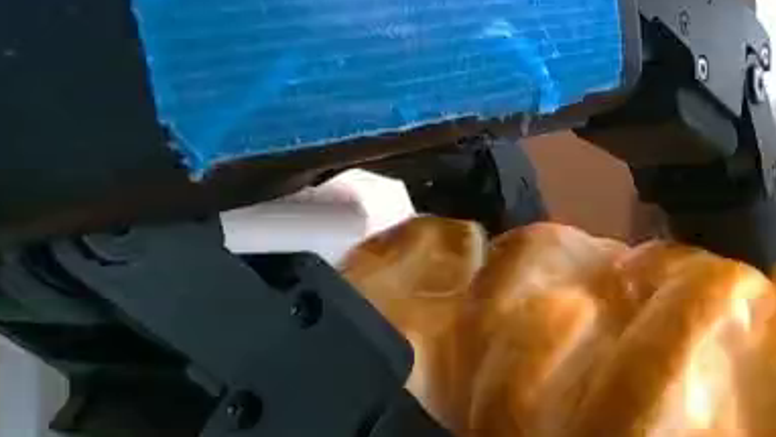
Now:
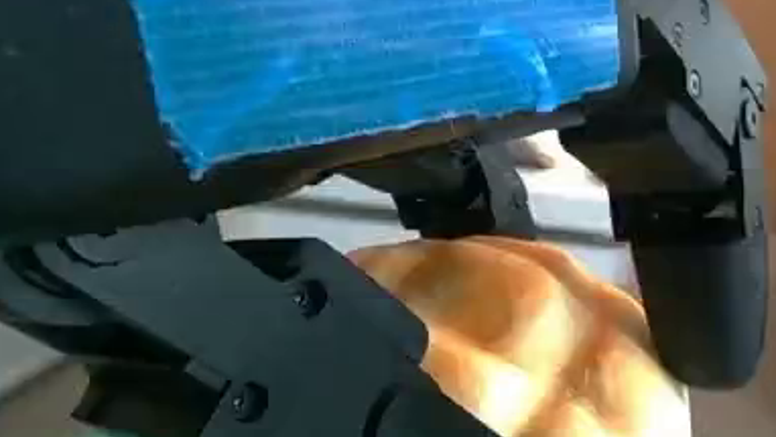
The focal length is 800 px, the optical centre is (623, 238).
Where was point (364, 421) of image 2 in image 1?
on the gripper
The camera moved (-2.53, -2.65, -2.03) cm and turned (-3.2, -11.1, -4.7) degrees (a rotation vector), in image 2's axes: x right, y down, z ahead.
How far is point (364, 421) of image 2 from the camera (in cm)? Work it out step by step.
In image 1: it moves with the camera, so can't triangulate
Depth ≈ 8.7 cm
